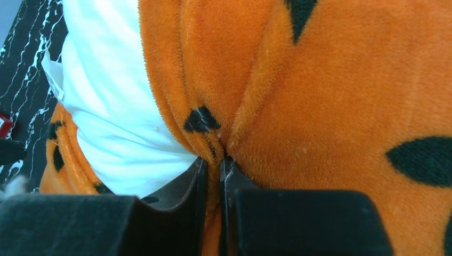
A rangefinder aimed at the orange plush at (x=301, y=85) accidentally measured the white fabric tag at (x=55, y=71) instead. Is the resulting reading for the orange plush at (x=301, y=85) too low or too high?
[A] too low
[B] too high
B

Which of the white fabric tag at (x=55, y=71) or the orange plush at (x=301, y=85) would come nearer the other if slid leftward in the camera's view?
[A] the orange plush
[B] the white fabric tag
A

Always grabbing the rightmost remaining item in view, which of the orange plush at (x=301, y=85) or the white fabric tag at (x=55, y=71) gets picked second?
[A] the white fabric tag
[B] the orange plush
A

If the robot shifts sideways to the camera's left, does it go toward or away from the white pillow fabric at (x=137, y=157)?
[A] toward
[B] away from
A

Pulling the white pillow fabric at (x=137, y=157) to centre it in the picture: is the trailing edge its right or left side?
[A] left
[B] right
A

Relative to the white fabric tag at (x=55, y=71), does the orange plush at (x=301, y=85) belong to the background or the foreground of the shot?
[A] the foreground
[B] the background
A

